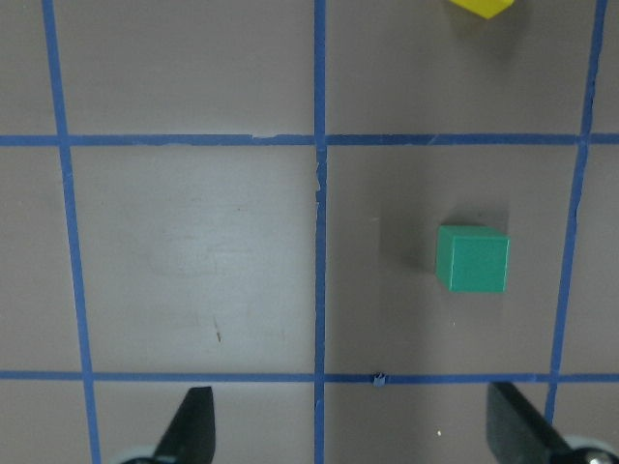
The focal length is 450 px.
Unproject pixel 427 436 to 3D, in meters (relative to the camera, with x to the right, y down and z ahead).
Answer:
(0.123, 0.216, 0.477)

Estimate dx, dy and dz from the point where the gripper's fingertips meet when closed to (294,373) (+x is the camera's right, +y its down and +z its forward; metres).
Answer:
(-0.031, 0.087, 0.303)

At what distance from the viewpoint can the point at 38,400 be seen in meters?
0.474

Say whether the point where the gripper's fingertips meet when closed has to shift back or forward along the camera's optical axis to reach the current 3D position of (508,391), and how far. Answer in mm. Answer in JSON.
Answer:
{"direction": "back", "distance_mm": 26}

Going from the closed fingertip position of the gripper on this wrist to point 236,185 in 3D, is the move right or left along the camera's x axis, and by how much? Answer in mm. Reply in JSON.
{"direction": "left", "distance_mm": 84}

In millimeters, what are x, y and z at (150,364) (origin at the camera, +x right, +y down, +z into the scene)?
(-167, 136, 464)

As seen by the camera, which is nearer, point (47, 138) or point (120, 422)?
point (47, 138)

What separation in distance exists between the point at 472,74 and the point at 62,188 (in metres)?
0.394

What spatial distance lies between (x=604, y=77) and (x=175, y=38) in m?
0.384

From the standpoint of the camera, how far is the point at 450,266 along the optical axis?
0.391 meters

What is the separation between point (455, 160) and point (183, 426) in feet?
1.183

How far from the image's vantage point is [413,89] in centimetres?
40.3

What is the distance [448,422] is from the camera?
0.473 metres

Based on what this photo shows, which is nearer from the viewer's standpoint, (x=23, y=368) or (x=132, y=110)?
(x=132, y=110)

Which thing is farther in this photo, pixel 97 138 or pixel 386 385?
pixel 386 385

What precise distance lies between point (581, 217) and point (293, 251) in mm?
277

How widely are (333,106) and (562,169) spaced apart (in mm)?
221

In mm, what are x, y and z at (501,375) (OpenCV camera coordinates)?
(195, 146, 461)

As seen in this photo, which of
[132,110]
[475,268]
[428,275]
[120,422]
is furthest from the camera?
[120,422]

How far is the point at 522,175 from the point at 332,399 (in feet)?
0.959

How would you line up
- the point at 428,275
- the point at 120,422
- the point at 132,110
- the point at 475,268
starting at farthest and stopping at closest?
1. the point at 120,422
2. the point at 428,275
3. the point at 132,110
4. the point at 475,268

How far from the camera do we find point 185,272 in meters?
0.443

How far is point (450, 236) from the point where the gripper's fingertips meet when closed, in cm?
26.4

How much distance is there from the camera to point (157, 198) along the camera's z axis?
427 mm

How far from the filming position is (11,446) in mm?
486

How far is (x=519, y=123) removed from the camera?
408 millimetres

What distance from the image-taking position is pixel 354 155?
0.416 meters
